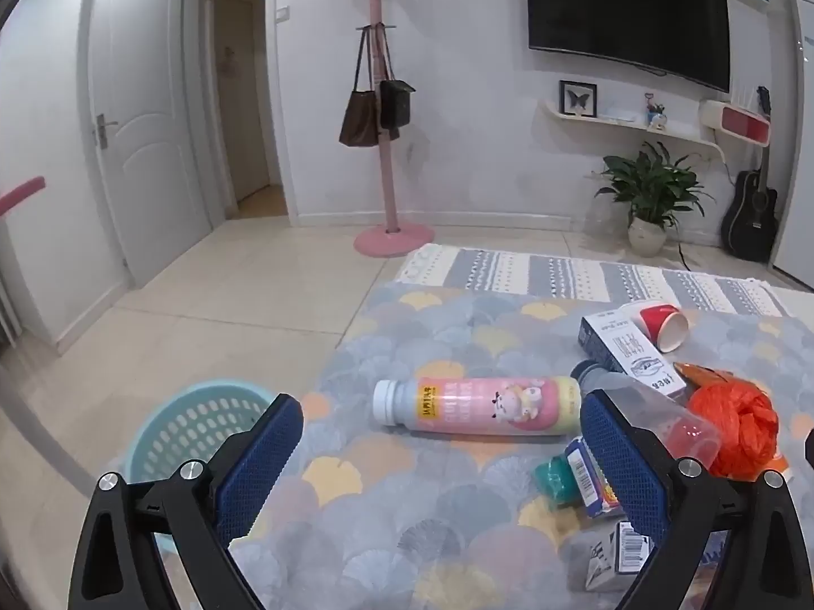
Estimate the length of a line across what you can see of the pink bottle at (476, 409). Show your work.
True span ≈ 4.5 cm
Edges: (476, 378), (477, 434)
Span in the image = sqrt((477 - 476)^2 + (434 - 378)^2) = 56 px
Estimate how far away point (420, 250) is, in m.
0.599
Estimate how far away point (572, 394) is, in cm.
25.2
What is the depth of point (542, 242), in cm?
155.8
